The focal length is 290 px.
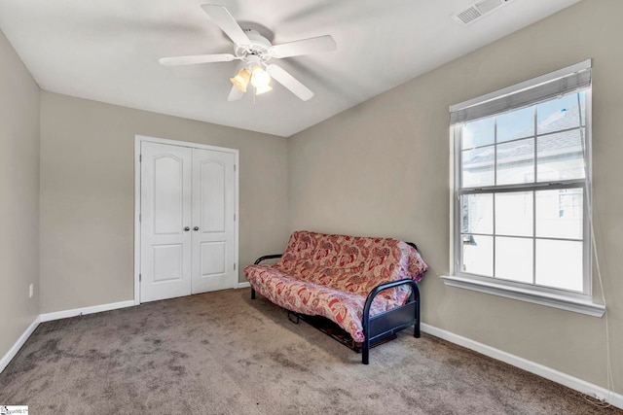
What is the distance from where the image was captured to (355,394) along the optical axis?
1818 mm

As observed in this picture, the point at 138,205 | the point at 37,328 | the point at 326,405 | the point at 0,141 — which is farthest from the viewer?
the point at 138,205

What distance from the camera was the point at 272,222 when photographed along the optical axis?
4711 millimetres

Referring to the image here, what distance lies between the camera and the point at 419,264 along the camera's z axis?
8.64ft

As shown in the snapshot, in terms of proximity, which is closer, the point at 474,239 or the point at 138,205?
the point at 474,239

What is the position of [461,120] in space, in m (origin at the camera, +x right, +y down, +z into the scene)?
(1.28, -0.75, 2.44)

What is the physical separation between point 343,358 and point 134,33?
2916 mm

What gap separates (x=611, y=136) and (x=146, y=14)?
9.93 feet

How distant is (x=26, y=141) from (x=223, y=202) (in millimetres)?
2137

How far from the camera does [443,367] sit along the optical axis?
2109 mm

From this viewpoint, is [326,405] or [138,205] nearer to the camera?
[326,405]

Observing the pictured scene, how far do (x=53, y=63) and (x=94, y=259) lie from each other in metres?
2.05

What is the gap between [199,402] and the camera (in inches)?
68.7

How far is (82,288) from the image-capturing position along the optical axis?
3.24m

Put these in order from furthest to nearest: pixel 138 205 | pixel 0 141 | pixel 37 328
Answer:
1. pixel 138 205
2. pixel 37 328
3. pixel 0 141

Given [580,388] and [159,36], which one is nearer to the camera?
[580,388]

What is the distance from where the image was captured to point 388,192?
309 centimetres

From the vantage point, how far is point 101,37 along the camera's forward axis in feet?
7.06

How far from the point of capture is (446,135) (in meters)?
2.57

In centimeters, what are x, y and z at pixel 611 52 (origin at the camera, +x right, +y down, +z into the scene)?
(181, -93, 173)

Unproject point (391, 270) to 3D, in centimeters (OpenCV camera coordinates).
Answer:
(74, 58, 264)

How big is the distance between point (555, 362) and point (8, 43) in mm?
4580

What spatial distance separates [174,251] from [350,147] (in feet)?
8.86
